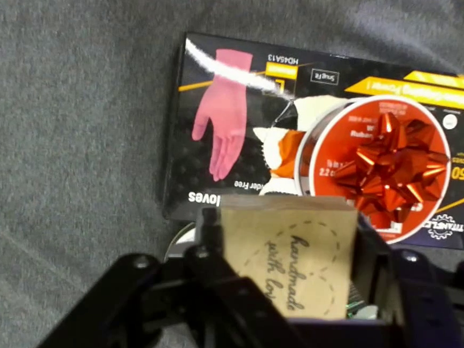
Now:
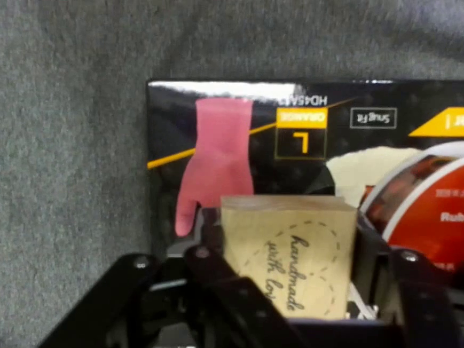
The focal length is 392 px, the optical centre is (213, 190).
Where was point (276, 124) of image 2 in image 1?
[265, 72]
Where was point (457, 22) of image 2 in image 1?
[381, 32]
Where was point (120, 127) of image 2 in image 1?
[148, 72]
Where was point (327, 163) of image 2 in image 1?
[294, 101]
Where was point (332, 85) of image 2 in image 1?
[301, 52]
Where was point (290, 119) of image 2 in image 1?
[274, 70]
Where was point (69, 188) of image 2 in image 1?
[104, 112]
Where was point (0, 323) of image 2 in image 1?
[31, 214]
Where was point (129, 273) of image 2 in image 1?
on the gripper
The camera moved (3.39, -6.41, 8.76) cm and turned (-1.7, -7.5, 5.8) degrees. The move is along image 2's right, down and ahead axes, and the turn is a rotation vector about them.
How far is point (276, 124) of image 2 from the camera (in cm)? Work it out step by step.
In image 1: (265, 72)
Lens distortion: small
Corrected for the turn = (265, 72) rotated by (1.7, 7.5, -5.8) degrees = (306, 49)
Shift in y = 49 - 124 = -75 px
Pixels from centre = 49 - 190 = -141 px
Depth = (focal length * move down - pixels from centre * move ahead) / shift = (392 * (-6.41) - (-141) * 8.76) / (-75) = (-2512.72 - (-1235.16)) / (-75) = -1277.56 / (-75) = 17.0 cm
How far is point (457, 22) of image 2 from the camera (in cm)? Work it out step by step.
In image 1: (381, 32)
Lens distortion: small
Corrected for the turn = (381, 32) rotated by (1.7, 7.5, -5.8) degrees = (429, -13)
Shift in y = -13 - 22 = -35 px
Pixels from centre = -13 - 190 = -203 px
Depth = (focal length * move down - pixels from centre * move ahead) / shift = (392 * (-6.41) - (-203) * 8.76) / (-35) = (-2512.72 - (-1778.28)) / (-35) = -734.44 / (-35) = 21.0 cm
